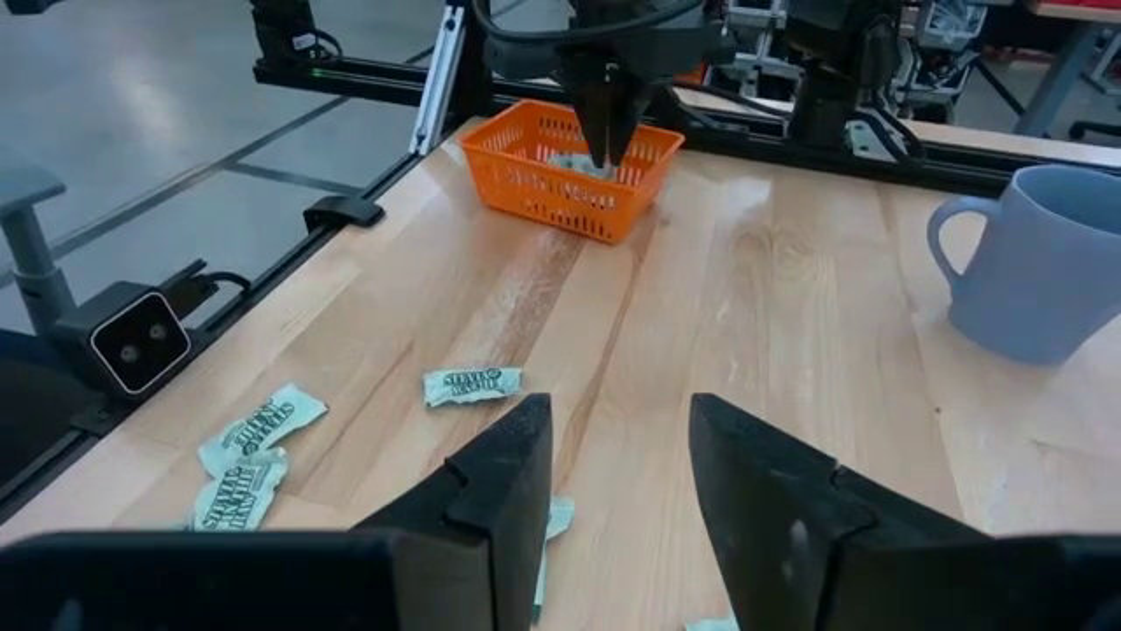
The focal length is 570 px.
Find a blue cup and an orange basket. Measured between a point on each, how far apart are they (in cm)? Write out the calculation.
Blue cup: pixel (1037, 286), depth ≈ 32.2 cm
Orange basket: pixel (592, 207), depth ≈ 41.9 cm
Difference across the image ≈ 25.8 cm
Depth difference = 41.9 − 32.2 = 9.7 cm
Straight-line distance = √(difference across the image² + depth difference²) = √(25.8² + 9.7²) = 27.6 cm
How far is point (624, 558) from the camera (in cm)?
24.9
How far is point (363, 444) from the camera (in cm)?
28.8
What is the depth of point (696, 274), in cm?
41.4
